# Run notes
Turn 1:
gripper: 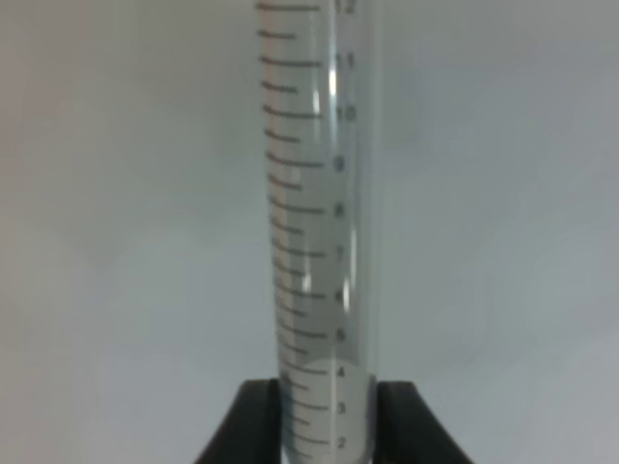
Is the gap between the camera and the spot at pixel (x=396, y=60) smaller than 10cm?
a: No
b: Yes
a: No
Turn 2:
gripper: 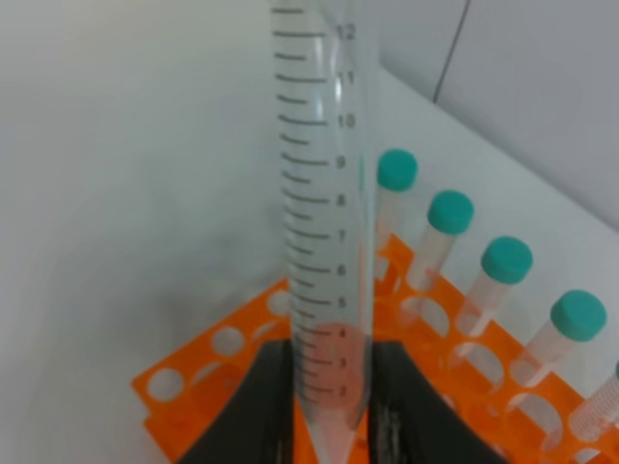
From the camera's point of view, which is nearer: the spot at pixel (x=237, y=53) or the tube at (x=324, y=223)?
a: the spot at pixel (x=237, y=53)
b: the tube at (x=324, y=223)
b: the tube at (x=324, y=223)
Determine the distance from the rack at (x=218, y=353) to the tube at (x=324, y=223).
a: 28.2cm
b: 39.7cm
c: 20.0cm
c: 20.0cm
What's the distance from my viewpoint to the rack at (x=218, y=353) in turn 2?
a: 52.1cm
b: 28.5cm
b: 28.5cm
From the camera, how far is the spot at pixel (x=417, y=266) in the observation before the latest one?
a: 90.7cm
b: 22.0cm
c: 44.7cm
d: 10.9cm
b: 22.0cm
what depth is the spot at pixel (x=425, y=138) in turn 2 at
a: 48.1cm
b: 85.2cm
a: 48.1cm
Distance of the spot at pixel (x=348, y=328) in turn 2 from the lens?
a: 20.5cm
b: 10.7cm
b: 10.7cm
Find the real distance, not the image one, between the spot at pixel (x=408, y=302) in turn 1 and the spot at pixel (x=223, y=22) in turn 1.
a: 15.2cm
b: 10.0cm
b: 10.0cm
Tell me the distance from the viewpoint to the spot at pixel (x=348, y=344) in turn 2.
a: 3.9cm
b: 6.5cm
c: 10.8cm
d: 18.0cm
c: 10.8cm
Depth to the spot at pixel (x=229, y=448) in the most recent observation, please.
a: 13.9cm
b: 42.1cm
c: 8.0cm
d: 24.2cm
c: 8.0cm
